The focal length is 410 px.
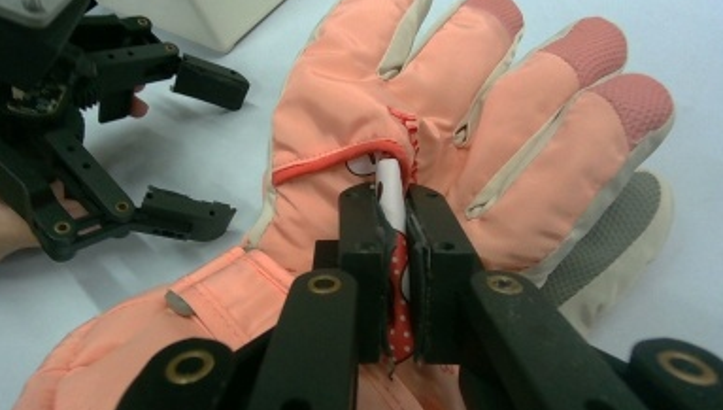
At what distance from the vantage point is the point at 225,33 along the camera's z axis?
280 mm

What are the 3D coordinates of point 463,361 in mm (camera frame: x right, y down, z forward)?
(19, 29, 77)

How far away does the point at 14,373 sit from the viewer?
0.192 meters

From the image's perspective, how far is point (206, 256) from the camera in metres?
0.203

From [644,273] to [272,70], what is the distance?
0.752 ft

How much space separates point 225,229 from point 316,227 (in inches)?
3.97

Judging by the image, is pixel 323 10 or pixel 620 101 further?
pixel 323 10

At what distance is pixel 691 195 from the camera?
0.532 ft

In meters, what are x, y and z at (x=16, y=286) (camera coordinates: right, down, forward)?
(-0.188, 0.044, 0.219)

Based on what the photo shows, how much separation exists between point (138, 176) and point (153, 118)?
0.049 meters

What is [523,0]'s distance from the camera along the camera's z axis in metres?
0.245

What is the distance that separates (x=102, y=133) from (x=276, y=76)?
0.413ft

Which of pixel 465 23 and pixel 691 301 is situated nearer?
pixel 465 23

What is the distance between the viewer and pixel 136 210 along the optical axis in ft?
0.565

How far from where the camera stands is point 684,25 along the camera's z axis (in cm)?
20.7

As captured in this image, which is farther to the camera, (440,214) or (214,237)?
(214,237)

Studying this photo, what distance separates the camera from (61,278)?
0.215 metres

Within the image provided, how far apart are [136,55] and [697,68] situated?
27.6 centimetres

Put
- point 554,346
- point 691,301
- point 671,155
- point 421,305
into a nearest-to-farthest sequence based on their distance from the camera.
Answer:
point 554,346 → point 421,305 → point 691,301 → point 671,155

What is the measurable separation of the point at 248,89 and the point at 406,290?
195mm

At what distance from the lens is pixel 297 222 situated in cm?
11.2

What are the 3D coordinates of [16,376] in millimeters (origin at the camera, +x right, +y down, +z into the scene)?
(-163, 81, 190)

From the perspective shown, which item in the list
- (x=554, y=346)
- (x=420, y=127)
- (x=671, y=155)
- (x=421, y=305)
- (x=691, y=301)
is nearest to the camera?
(x=554, y=346)
